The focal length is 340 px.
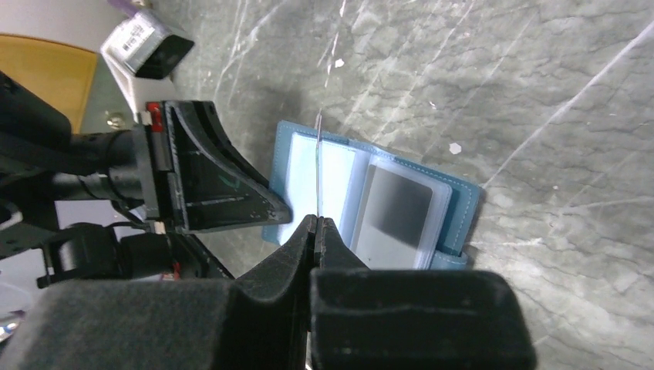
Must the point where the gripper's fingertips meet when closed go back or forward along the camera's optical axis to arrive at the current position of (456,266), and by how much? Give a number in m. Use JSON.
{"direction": "forward", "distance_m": 0.042}

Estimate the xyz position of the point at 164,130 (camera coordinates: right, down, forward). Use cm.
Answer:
(-11.9, -3.7, 23.5)

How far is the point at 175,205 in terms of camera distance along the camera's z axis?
251 mm

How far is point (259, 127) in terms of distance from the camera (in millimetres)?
331

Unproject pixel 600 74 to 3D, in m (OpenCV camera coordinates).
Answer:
(0.121, -0.049, 0.149)

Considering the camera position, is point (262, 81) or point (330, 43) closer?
point (330, 43)

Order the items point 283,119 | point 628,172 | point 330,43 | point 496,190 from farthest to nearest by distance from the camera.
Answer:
point 283,119, point 330,43, point 496,190, point 628,172

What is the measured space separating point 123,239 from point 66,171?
0.224 meters

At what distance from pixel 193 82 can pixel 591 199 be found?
1.386 feet

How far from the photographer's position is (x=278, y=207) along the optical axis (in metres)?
0.265

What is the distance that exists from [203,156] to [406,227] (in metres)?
0.159

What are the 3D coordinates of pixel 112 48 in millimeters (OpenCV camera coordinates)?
(-149, -90, 223)

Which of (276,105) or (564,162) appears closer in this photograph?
(564,162)

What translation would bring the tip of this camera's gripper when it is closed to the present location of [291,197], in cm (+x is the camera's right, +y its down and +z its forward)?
(-2.8, -0.7, 11.8)

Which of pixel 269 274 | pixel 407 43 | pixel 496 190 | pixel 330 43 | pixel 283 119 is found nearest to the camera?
pixel 269 274

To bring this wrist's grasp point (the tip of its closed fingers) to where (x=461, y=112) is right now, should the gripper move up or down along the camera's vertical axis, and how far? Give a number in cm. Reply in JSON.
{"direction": "up", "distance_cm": 6.0}

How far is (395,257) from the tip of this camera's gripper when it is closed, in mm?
85

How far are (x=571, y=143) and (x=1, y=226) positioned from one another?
369 millimetres

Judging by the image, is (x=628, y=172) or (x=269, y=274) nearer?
(x=269, y=274)

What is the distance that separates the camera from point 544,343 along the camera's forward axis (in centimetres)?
17.3

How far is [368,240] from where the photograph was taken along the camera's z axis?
0.232 meters

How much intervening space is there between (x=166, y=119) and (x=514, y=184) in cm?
22.7

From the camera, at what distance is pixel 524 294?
0.178 m

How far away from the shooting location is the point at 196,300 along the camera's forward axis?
0.106ft

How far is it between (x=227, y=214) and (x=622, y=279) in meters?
0.245

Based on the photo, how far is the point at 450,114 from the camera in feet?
0.649

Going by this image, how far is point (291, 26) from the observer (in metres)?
0.287
